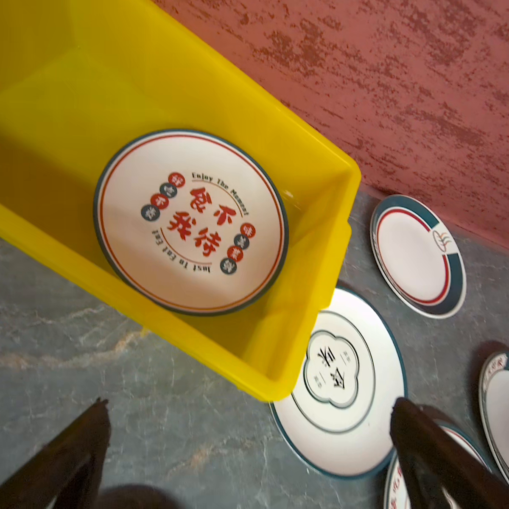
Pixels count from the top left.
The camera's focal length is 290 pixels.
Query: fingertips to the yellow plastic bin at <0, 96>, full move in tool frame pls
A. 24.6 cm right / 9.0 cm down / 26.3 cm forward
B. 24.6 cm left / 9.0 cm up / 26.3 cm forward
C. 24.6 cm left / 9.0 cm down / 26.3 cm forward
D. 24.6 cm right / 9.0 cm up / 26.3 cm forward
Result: B
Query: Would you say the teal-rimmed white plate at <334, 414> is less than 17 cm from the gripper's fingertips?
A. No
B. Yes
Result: A
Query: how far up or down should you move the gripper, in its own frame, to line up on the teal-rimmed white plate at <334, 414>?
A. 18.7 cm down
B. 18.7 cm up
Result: A
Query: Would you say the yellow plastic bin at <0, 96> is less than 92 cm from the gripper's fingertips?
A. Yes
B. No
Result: A
